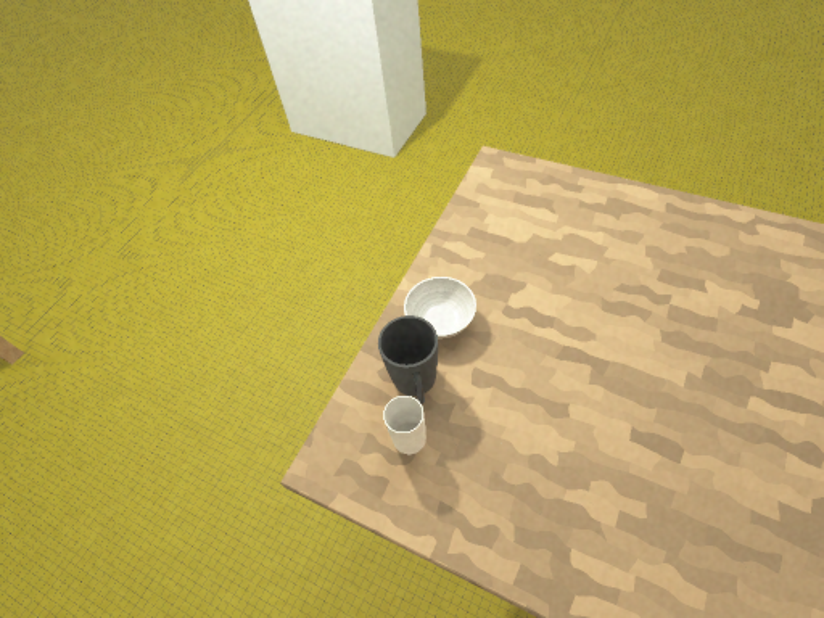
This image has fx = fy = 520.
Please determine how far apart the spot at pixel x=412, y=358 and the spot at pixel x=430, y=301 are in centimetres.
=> 12.3
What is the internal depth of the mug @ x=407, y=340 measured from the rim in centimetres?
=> 11.8
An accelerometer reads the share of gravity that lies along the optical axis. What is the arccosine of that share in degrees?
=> 35
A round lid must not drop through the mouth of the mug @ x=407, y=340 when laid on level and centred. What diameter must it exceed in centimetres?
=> 8.6
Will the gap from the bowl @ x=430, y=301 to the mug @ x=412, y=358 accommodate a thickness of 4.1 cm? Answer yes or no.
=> no
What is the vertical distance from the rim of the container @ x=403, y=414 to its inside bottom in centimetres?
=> 9.5
